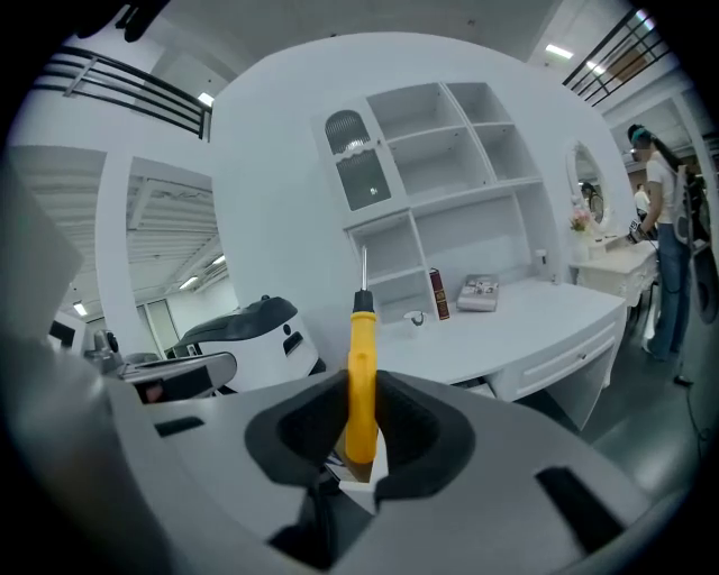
Which lies at a shorter distance from the camera: the surface at column 221, row 297 or the surface at column 473, row 311?
surface at column 473, row 311
Guess how far the screwdriver located at column 358, row 383 is from the lens. (in inches)
4.0
The surface at column 487, row 368 vs the surface at column 234, row 319, which is nearer the lens?
surface at column 487, row 368
